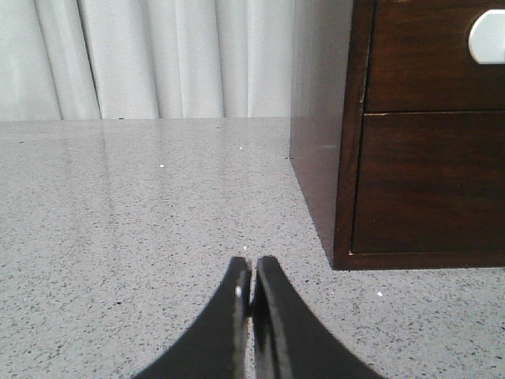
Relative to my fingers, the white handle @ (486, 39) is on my right.
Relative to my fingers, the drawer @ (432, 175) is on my right.
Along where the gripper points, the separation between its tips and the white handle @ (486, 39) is 14 centimeters.
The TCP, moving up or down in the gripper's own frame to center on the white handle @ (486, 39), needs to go 6 centimeters up.
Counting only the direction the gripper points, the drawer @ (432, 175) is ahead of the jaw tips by 14 centimeters.
